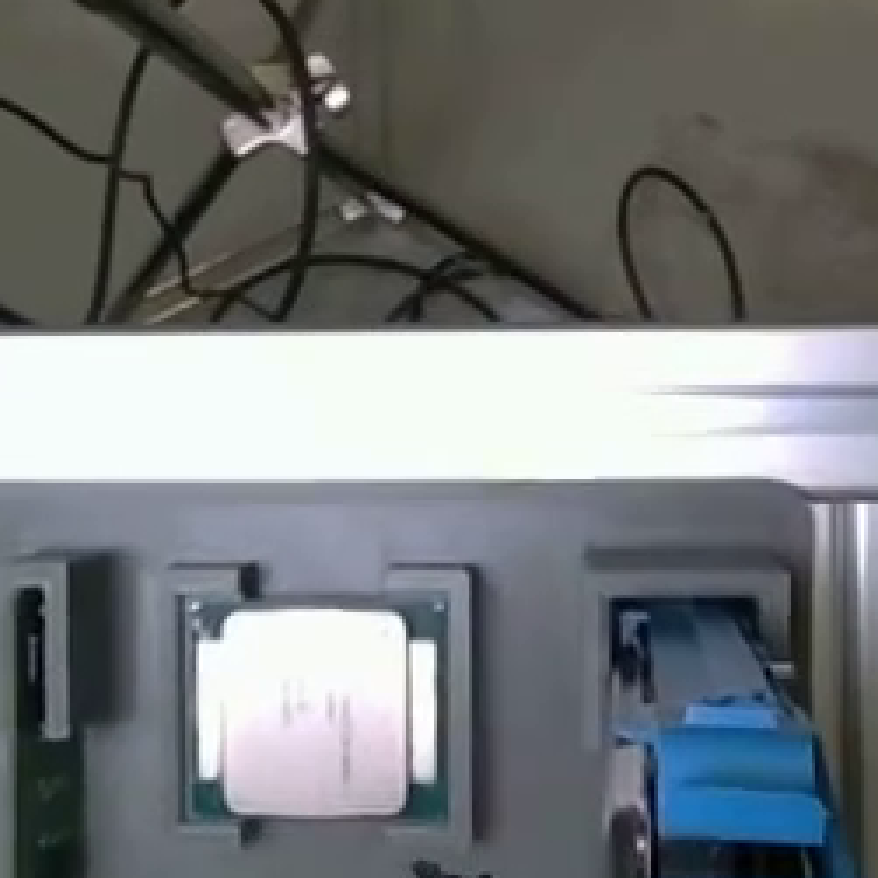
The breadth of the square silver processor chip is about 39 millimeters.
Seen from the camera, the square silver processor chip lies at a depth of 279 millimeters.
